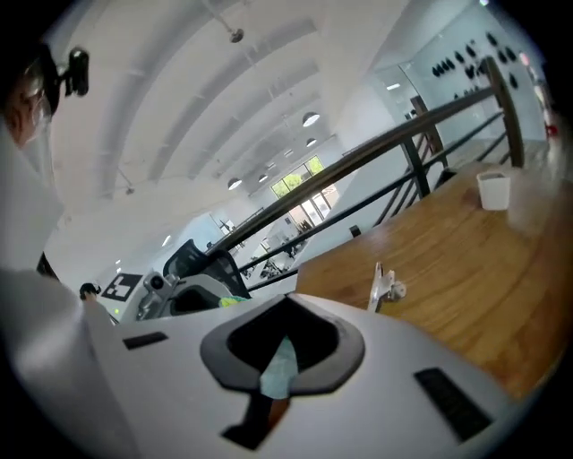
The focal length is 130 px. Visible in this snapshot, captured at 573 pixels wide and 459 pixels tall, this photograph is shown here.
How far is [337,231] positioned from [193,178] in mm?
5396

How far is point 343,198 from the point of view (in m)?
2.017

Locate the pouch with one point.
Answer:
(279, 368)

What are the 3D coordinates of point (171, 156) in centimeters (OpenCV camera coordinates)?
(-301.9, -181.4, 268.0)

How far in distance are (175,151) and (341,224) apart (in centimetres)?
447.1

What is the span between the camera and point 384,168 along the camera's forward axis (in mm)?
1708

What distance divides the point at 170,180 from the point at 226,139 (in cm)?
233.5

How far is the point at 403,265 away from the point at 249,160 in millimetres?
6537

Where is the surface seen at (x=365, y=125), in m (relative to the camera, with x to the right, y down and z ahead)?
(2.331, -2.893, 3.052)

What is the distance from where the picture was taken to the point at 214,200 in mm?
5523

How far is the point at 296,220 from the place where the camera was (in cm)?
851.3

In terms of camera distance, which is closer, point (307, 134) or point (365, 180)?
point (365, 180)

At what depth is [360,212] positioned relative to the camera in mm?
2040

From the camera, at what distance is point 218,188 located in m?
5.811

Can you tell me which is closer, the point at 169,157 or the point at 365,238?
the point at 365,238

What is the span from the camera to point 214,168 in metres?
4.781

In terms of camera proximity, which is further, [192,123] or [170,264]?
[192,123]

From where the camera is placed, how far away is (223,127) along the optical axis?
3.291 metres
